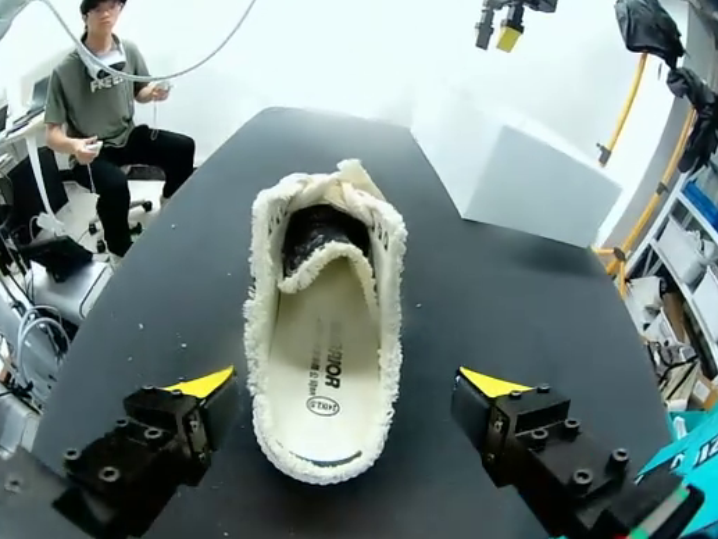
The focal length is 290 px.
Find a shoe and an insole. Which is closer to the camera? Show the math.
Shoe: pixel (322, 310), depth ≈ 19.6 cm
Insole: pixel (325, 389), depth ≈ 15.4 cm
Depths: 15.4 < 19.6
Answer: insole
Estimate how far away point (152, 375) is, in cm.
15.7
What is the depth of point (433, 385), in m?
0.194
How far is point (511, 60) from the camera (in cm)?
105.8
